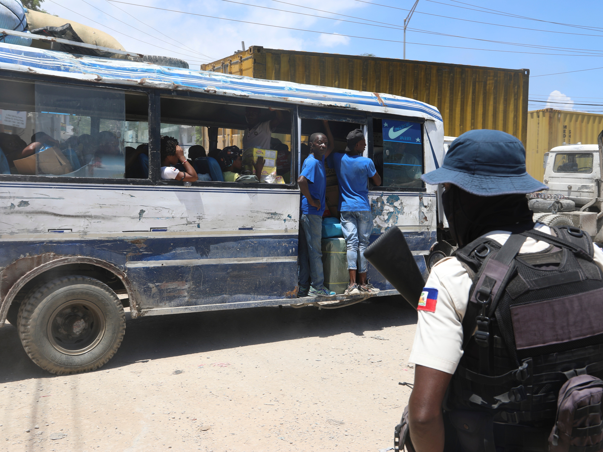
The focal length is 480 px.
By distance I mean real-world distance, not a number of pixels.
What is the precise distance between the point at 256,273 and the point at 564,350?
3618mm

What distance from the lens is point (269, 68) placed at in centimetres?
857

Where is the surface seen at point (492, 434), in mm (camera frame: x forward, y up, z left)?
(1344, -581, -530)

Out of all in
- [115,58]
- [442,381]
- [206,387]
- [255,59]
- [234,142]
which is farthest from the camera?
[255,59]

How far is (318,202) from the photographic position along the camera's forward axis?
506cm

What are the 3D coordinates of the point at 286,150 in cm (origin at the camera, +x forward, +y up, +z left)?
(533, 84, 16)

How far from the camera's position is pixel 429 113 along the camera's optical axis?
5.93 m

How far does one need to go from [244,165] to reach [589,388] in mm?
4360

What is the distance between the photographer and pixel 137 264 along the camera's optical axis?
13.8 feet

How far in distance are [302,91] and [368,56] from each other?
5330mm

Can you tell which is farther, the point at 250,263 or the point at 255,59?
the point at 255,59

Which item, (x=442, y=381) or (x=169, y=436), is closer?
(x=442, y=381)

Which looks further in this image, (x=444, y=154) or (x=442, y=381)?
(x=444, y=154)

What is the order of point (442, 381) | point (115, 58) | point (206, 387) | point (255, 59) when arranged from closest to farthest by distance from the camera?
point (442, 381) < point (206, 387) < point (115, 58) < point (255, 59)

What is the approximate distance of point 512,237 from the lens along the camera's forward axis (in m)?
1.39

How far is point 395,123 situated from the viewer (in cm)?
569

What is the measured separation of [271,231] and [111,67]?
2069 mm

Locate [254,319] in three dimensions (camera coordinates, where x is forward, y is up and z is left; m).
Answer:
(5.84, -1.13, 0.57)

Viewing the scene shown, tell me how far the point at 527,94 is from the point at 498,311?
38.7 feet

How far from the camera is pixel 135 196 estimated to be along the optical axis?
13.7ft

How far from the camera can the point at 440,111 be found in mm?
10744

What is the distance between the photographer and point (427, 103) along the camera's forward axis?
10.7 meters

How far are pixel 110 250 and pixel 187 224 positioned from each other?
2.30ft
